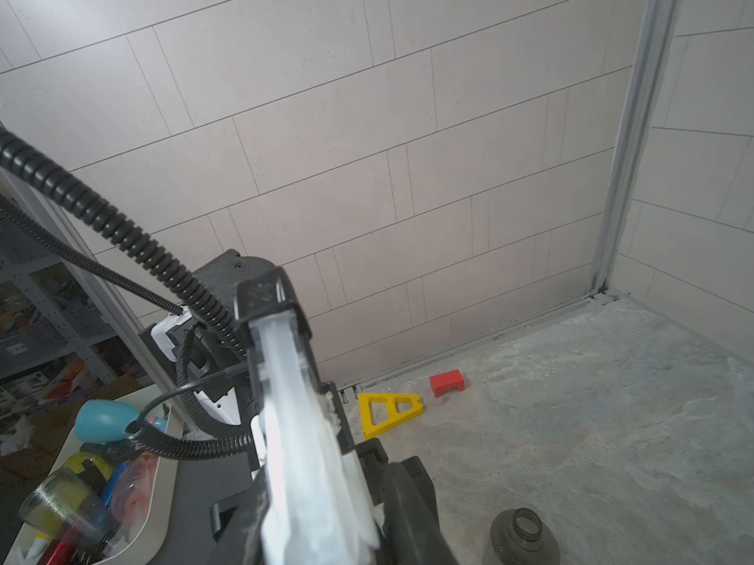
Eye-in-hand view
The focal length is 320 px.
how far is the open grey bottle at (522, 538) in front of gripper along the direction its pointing Around 5.6 inches to go.
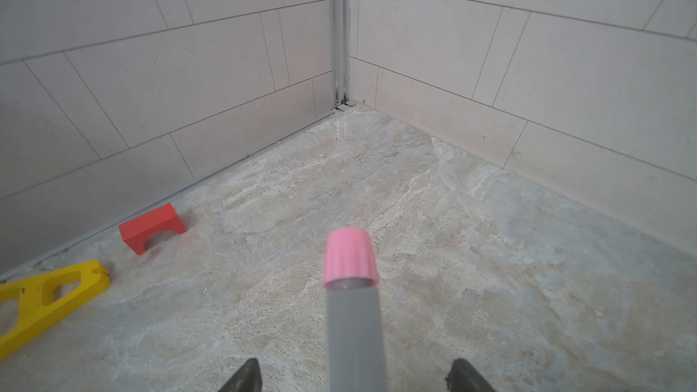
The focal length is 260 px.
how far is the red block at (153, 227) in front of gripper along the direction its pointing Around 8.6 inches to go.
